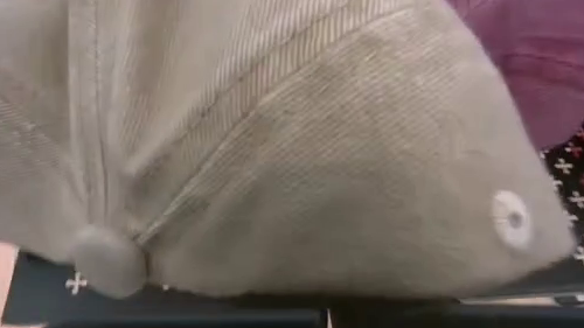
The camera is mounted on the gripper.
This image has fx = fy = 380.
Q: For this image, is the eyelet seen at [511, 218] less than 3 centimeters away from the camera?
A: No.
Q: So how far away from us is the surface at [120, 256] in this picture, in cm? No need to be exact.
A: Estimated at 7 centimeters.
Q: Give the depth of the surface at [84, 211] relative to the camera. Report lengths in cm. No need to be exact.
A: That's 8 centimeters.
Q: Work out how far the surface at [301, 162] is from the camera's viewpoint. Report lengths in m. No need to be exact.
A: The depth is 0.06 meters.
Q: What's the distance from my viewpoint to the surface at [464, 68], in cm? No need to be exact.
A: Roughly 6 centimeters from the viewpoint.
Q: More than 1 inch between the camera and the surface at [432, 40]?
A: Yes.
